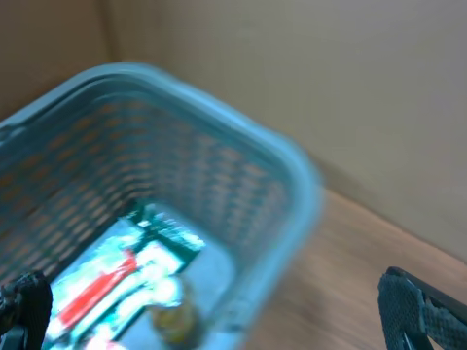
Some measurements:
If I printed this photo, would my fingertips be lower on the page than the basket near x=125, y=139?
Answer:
Yes.
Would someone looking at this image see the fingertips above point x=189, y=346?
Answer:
Yes.
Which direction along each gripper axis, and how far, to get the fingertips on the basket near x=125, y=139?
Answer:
You'd move 12 centimetres to the left, 7 centimetres down and 33 centimetres forward.
